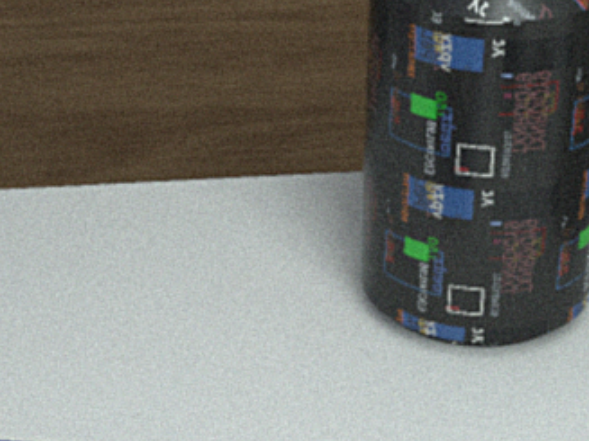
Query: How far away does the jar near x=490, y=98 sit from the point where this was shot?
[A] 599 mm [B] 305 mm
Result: A
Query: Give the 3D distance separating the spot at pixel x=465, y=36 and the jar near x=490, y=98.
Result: 21 mm.
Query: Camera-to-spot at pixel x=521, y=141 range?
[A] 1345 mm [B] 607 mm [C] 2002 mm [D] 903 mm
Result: B
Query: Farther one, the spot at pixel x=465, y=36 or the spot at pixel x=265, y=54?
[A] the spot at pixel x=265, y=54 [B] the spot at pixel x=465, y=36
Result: A
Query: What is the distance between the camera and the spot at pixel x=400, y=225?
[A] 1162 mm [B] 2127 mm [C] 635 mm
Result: C
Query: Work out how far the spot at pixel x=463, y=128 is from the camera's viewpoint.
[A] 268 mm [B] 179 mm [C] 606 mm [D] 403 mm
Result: C
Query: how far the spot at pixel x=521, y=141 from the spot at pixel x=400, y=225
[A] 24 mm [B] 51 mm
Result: B
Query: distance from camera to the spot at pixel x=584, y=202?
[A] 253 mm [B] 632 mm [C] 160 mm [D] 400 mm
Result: B
